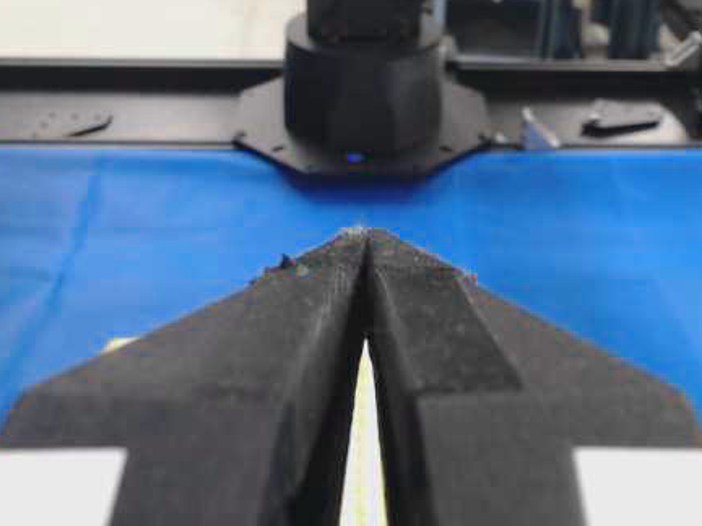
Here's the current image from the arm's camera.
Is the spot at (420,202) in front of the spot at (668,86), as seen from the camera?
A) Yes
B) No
A
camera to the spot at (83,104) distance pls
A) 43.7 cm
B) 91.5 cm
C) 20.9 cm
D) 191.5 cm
B
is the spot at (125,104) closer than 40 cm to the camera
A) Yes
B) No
B
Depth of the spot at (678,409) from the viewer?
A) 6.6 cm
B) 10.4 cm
A
